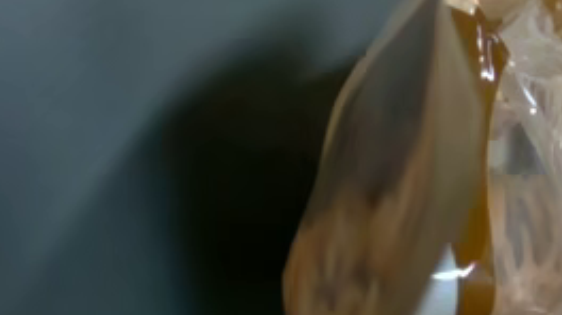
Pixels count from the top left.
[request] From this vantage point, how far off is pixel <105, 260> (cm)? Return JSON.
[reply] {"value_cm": 12.8}
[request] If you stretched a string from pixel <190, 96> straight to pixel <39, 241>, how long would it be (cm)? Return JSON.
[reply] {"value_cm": 3.4}
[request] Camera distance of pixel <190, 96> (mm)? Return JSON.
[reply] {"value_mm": 128}
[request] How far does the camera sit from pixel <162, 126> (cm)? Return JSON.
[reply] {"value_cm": 12.7}
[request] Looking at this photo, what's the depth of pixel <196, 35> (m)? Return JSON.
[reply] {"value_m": 0.127}
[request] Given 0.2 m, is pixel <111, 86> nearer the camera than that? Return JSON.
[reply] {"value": true}
